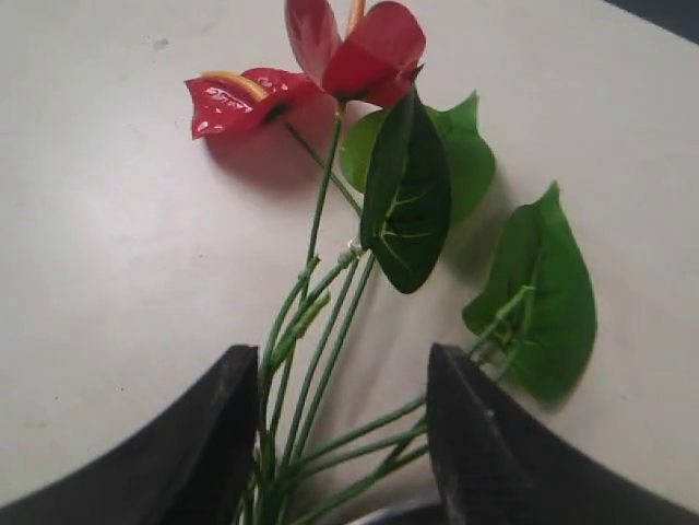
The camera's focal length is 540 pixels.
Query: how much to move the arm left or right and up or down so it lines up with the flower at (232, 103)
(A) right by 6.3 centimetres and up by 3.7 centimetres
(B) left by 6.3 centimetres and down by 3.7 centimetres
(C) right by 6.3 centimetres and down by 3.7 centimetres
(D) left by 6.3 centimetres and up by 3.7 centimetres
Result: D
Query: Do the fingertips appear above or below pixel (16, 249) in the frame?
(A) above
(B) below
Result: B
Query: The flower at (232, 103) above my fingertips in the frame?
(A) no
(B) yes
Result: B
